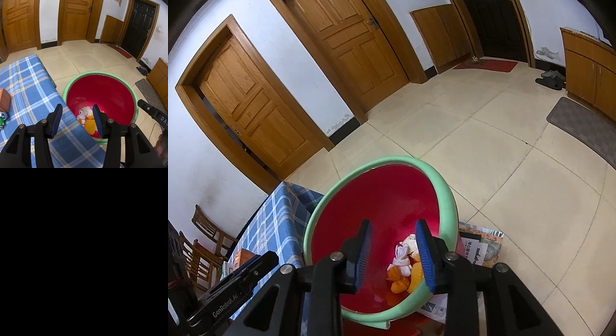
Seen from the camera, the basin at x=135, y=98 lies at a depth of 8.9 inches.
Seen from the camera, the cream tiled floor at x=79, y=60 lies at a depth of 50.5 inches.
The camera is separated from the blue plaid cloth at x=27, y=82 by 7.5 inches.
From the lens, the collected trash at x=86, y=115 is about 16.0 inches away.
